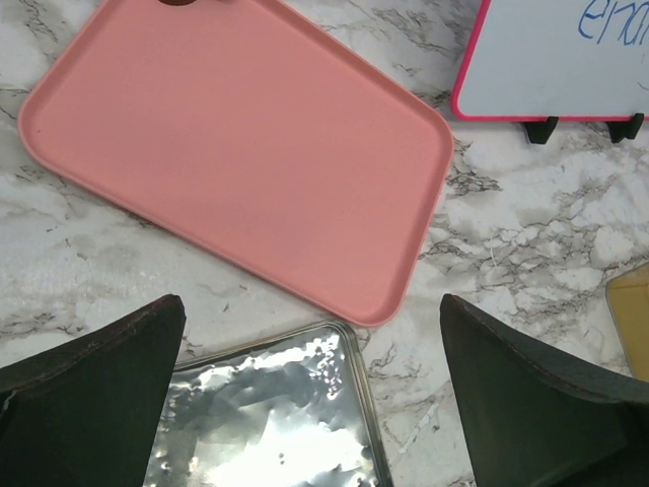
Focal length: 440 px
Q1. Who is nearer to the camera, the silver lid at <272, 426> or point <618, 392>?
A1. point <618, 392>

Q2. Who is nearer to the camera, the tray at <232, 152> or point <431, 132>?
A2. the tray at <232, 152>

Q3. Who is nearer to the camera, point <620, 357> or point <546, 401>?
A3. point <546, 401>

